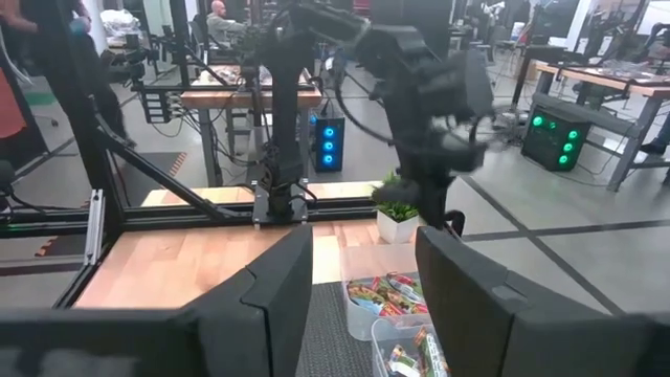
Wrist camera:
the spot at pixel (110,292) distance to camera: 0.6 m
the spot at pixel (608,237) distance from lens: 2.2 m
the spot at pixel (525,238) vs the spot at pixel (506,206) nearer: the spot at pixel (525,238)
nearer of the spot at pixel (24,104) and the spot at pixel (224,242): the spot at pixel (224,242)
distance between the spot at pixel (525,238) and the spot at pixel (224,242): 2.0 m
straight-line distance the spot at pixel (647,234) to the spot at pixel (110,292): 3.0 m
